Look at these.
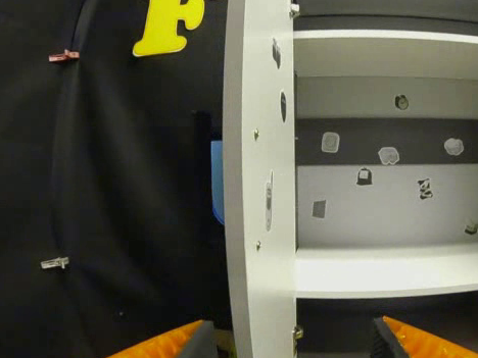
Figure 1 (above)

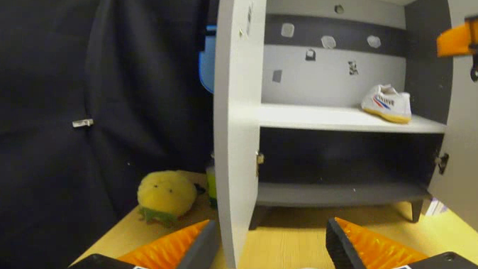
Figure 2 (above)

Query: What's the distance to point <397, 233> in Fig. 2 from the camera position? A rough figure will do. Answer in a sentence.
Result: Point <397, 233> in Fig. 2 sits 441 millimeters from the camera.
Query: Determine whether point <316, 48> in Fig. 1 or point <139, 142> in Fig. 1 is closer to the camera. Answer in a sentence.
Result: Of point <316, 48> in Fig. 1 and point <139, 142> in Fig. 1, the camera is closer to point <316, 48> in Fig. 1.
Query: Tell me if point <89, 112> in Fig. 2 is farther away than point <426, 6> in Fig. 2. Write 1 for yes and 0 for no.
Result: 1
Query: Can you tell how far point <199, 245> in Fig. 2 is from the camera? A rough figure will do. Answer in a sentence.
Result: The camera is separated from point <199, 245> in Fig. 2 by 119 millimeters.
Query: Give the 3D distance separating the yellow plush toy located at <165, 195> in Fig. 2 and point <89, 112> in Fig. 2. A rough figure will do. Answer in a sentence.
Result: The Euclidean distance from the yellow plush toy located at <165, 195> in Fig. 2 to point <89, 112> in Fig. 2 measures 545 millimeters.
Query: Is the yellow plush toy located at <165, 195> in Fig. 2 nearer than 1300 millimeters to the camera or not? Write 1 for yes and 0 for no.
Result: 1
